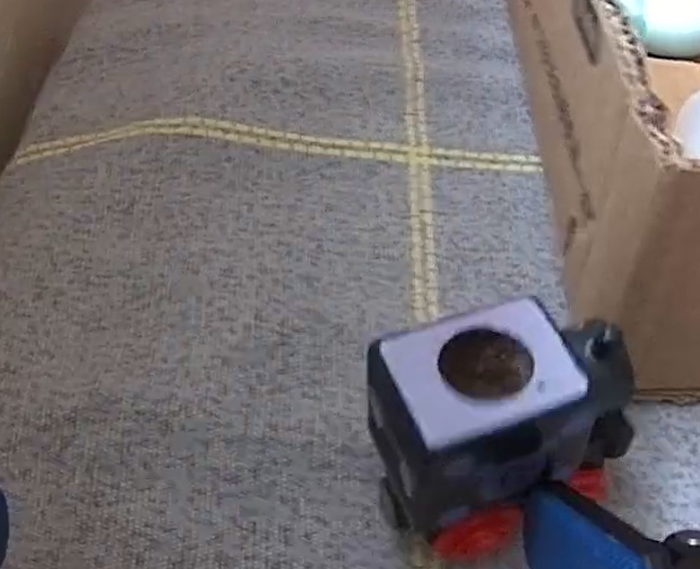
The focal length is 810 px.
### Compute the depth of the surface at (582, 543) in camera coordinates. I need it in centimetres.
12

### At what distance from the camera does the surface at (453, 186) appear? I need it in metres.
0.24

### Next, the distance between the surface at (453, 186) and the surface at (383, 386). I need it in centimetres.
12

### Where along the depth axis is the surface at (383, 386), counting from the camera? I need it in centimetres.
14

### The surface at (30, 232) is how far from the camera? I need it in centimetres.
22

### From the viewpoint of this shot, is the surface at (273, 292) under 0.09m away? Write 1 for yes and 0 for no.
0

